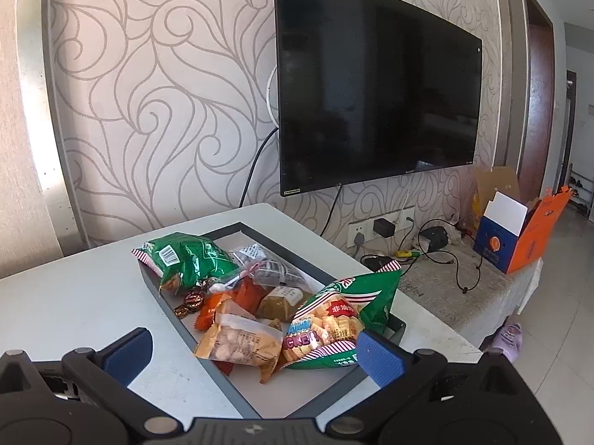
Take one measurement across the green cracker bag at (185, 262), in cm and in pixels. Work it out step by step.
Real size ≈ 7.1 cm
Edges: (174, 233), (195, 286)
Size in the image = √((195 - 174)² + (286 - 233)²) = 57 px
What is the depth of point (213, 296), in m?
0.365
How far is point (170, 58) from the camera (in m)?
0.539
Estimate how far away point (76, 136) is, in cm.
53.3
